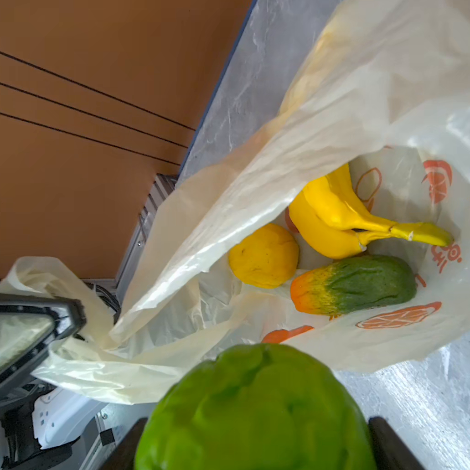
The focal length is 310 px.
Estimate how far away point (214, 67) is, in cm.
52.5
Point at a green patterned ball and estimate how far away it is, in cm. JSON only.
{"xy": [256, 448], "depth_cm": 6.6}
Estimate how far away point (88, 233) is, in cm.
61.1
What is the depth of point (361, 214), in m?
0.275
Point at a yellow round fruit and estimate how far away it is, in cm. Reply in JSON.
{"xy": [263, 255], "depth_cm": 33.3}
